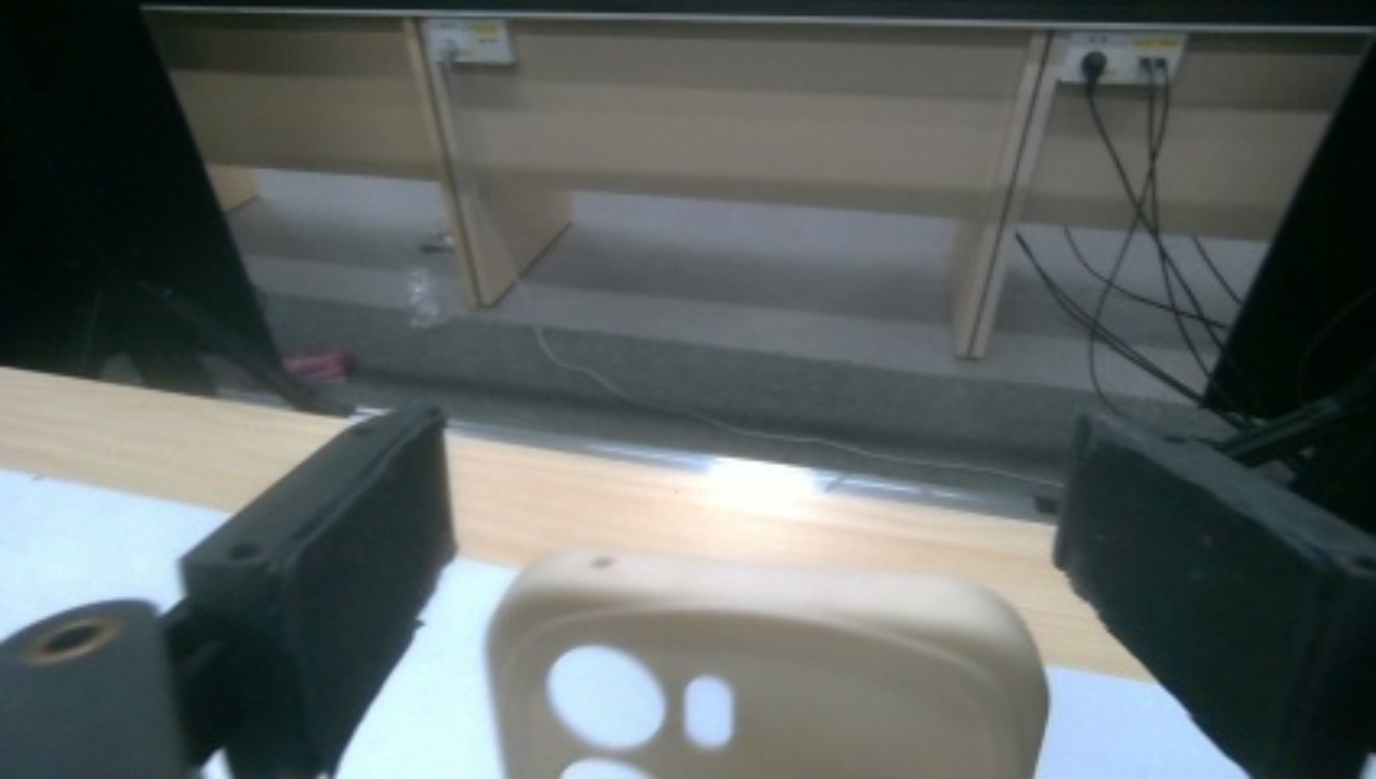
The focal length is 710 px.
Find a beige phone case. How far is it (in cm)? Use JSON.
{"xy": [679, 667], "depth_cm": 10.0}
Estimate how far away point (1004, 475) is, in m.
1.435
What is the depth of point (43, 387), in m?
0.469
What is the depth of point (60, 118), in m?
1.098
